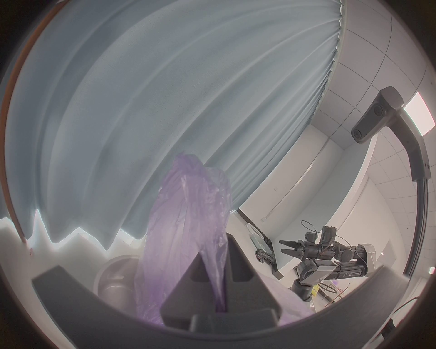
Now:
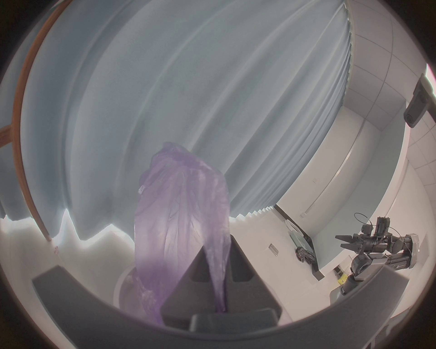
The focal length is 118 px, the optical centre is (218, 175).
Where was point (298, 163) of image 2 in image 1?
[260, 172]
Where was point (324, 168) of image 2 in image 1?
[285, 178]
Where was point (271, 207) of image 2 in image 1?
[234, 211]
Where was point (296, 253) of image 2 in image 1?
[256, 254]
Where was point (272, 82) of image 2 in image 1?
[237, 106]
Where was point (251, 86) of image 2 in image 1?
[217, 108]
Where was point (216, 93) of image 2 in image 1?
[180, 121]
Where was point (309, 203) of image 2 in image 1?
[269, 208]
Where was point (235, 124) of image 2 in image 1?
[198, 142]
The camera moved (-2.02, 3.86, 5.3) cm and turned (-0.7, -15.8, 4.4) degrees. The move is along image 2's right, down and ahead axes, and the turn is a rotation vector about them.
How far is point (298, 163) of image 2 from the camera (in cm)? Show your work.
Match in image 1: (260, 172)
Lens distortion: too large to triangulate
Depth ≈ 124.6 cm
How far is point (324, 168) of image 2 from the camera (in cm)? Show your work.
Match in image 1: (285, 178)
Lens distortion: too large to triangulate
Depth ≈ 173.2 cm
